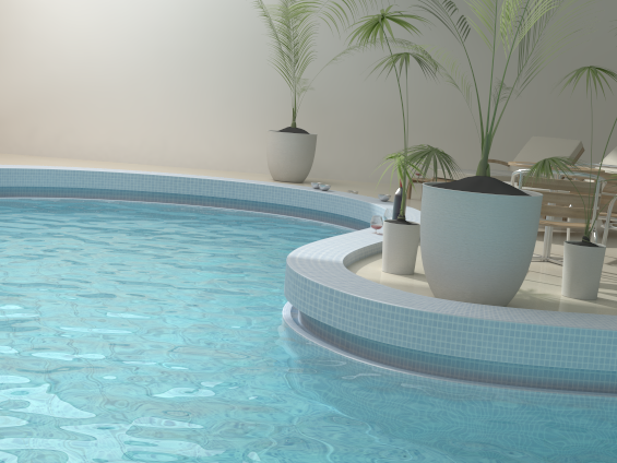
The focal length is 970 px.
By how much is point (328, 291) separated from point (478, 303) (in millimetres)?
820

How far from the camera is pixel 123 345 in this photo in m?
4.93

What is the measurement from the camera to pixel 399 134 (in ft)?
44.7

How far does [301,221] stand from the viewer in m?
10.7

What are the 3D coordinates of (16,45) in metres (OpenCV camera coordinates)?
(-4.05, -2.59, 13.35)

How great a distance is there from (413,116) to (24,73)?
5.46 metres

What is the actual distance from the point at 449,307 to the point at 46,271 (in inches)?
122

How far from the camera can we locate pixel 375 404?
14.1 ft

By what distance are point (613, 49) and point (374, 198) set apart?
16.9 ft

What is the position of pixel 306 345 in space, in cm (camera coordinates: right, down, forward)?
(-1, 62, 524)

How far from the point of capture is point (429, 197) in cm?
528

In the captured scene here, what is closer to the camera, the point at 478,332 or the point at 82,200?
the point at 478,332

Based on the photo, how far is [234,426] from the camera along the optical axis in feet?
12.7

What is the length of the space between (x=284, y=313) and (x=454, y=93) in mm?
8285

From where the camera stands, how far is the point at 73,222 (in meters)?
9.18

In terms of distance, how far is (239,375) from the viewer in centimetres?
458

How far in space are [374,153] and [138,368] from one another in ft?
30.9

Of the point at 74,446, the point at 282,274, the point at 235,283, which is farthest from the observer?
the point at 282,274

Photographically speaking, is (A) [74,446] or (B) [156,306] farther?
(B) [156,306]

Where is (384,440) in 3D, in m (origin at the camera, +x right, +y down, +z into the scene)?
(0.30, 0.83, 3.85)

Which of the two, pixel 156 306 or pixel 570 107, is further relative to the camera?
pixel 570 107

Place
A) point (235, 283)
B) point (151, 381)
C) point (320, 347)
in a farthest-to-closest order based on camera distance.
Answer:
1. point (235, 283)
2. point (320, 347)
3. point (151, 381)

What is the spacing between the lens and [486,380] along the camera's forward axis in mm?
4822
